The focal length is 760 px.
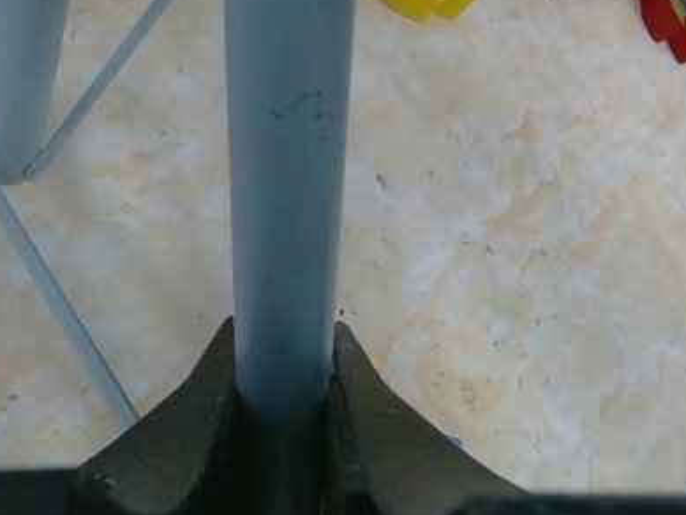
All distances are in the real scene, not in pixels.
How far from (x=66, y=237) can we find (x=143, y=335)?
44mm

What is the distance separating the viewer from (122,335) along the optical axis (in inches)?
10.09

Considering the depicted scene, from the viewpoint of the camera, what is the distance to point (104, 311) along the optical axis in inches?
10.09

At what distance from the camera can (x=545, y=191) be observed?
0.359 meters

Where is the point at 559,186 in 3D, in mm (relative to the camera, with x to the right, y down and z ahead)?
(100, -34, 363)

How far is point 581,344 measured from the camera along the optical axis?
0.342m

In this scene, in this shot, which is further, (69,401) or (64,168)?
(64,168)

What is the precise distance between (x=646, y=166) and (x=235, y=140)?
35.6 centimetres

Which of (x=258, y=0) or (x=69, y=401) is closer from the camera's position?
(x=258, y=0)

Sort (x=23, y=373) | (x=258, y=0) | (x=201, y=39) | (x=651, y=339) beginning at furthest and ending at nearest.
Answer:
1. (x=651, y=339)
2. (x=201, y=39)
3. (x=23, y=373)
4. (x=258, y=0)

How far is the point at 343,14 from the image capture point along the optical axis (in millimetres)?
70

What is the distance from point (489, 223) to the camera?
339mm

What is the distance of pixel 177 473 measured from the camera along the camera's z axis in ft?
0.253

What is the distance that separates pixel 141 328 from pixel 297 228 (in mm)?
192

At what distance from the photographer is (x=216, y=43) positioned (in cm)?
30.5

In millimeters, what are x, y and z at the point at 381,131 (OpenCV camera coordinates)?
(16, -54, 329)

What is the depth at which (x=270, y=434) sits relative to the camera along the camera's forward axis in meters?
0.101

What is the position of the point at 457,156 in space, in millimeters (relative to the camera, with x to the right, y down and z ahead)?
(50, -45, 342)

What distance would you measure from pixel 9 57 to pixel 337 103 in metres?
0.114

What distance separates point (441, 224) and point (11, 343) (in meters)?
0.178

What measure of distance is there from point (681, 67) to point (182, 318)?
316 mm

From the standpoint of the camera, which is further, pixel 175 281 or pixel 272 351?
pixel 175 281

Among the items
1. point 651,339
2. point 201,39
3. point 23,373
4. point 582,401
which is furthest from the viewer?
point 651,339
